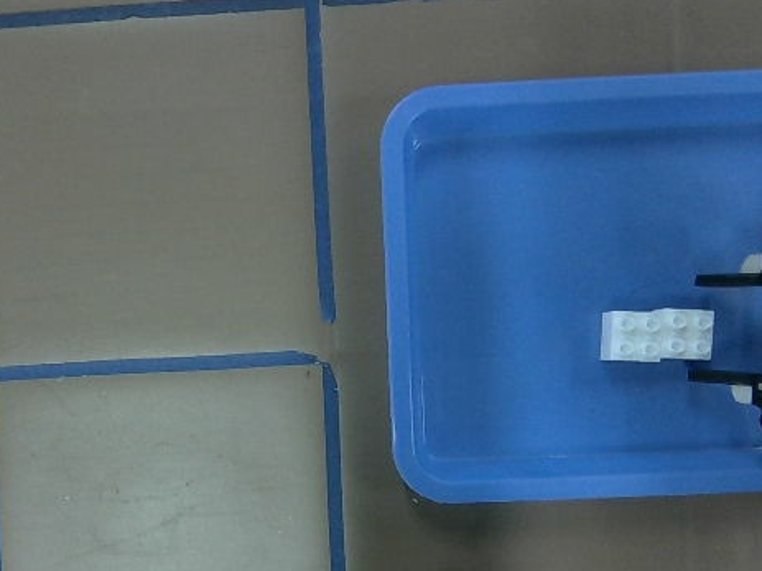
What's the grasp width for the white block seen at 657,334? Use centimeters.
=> Around 3.3 centimetres, I'd say.
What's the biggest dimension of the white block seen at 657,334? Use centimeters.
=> Approximately 6.8 centimetres.
